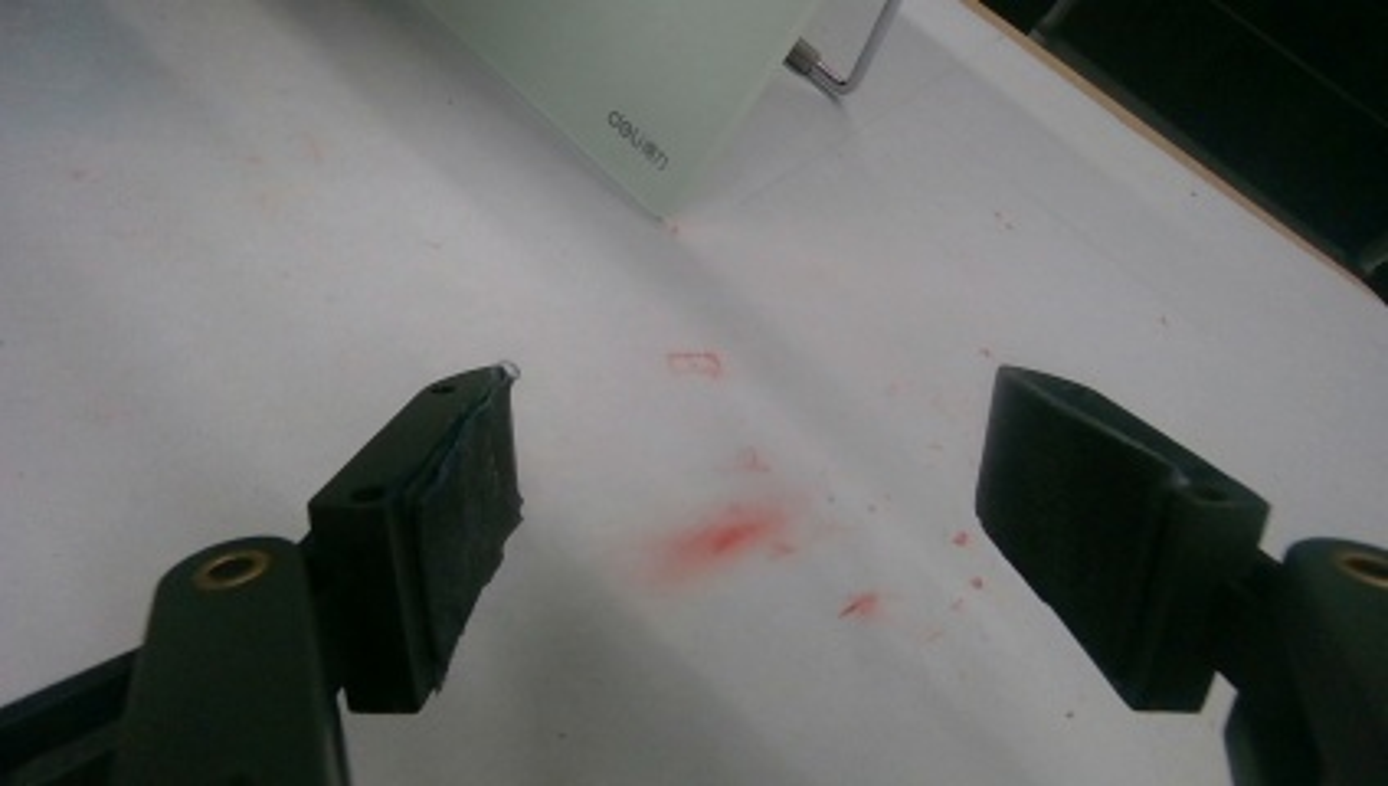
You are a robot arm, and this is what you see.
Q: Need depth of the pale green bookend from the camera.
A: 18.0 centimetres
